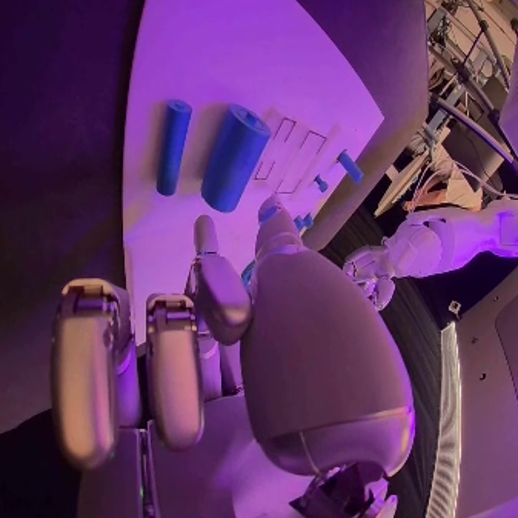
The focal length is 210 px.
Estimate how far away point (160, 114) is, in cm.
10.0
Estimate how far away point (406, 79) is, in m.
0.227
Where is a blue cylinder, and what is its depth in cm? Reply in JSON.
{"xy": [243, 136], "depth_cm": 11.6}
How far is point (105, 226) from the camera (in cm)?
13.1
